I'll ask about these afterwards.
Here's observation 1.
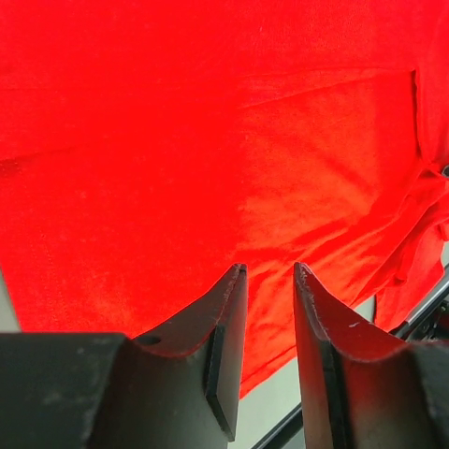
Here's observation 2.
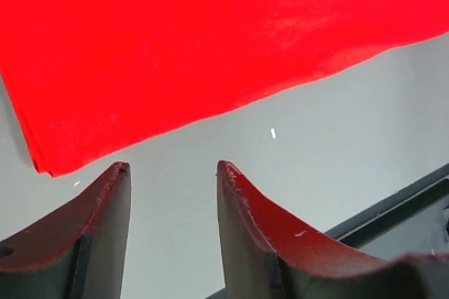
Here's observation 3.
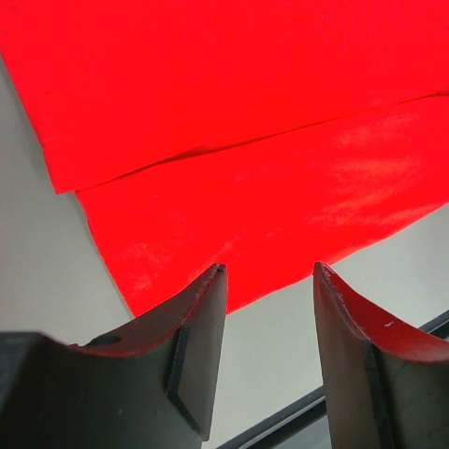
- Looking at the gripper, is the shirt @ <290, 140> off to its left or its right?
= right
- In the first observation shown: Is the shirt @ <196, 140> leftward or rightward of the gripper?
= left
